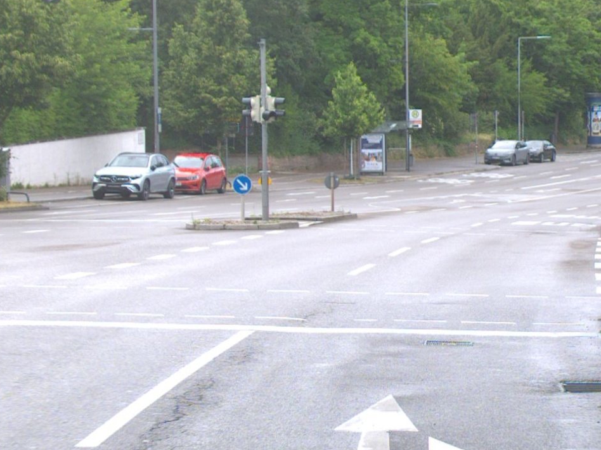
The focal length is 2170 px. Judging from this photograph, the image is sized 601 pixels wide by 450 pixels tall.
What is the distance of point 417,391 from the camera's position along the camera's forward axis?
15.0 m

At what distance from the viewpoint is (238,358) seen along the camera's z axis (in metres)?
17.4

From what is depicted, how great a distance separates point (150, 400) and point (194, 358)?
3.21 metres

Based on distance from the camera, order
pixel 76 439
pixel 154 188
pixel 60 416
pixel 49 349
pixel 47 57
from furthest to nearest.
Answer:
pixel 154 188 → pixel 47 57 → pixel 49 349 → pixel 60 416 → pixel 76 439

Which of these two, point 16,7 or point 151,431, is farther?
point 16,7

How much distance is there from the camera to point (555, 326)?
2159 centimetres

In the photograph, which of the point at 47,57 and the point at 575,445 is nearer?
the point at 575,445

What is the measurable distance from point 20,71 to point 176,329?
46295mm

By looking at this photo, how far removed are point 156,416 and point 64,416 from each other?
557mm

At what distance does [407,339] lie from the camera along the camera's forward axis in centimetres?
1933

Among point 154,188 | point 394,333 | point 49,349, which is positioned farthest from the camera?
point 154,188

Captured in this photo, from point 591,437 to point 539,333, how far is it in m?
7.83

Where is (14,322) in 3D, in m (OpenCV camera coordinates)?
(-2.69, 0.92, 20.53)

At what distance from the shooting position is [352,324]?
21324mm

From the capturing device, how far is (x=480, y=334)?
20.1 metres

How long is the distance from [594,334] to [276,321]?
3.15m

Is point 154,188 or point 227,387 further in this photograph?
point 154,188

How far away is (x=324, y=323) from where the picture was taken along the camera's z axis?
21318mm

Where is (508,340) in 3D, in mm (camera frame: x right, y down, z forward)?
(1897, 1041, 19724)

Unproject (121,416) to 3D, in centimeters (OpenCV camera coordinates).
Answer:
(-109, 116, 1330)

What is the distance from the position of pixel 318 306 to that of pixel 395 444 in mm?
11161

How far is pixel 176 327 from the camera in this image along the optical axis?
792 inches

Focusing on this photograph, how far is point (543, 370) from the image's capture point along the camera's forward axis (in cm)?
1689
